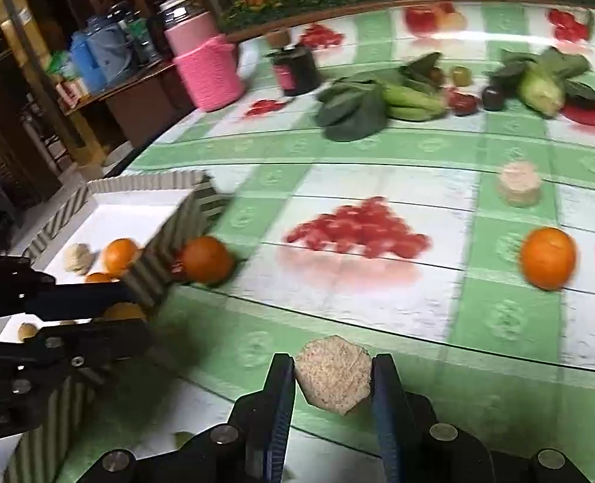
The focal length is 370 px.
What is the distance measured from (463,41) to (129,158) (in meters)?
0.491

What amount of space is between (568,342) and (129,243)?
292mm

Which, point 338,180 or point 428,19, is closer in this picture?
point 338,180

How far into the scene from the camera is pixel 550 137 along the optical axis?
9.67 inches

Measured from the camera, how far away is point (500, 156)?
244 millimetres

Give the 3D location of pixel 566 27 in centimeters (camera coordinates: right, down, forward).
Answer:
(34.0, -29.5, 31.9)

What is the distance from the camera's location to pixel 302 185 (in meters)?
0.289

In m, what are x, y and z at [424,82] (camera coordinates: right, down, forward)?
(0.126, -0.165, 0.332)

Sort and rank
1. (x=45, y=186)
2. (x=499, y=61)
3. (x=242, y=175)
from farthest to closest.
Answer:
(x=45, y=186) → (x=499, y=61) → (x=242, y=175)

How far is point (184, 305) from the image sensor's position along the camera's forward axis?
0.234 m

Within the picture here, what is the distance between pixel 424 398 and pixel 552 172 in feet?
0.720

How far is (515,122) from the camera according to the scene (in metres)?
0.273

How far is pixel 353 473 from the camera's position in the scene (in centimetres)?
12.7

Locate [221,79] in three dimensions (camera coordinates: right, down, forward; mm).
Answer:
(-113, -235, 482)

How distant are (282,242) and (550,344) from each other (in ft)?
0.578

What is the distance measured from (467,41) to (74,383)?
562 millimetres

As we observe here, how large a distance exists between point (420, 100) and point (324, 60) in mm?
283

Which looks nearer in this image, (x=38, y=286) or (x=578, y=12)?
(x=38, y=286)

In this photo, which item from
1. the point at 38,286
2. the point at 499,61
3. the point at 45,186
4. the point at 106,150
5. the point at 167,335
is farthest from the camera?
the point at 45,186

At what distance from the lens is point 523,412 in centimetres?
12.1

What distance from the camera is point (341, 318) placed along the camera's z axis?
18.8cm

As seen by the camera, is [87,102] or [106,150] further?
[106,150]

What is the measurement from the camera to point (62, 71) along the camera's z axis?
1.513m
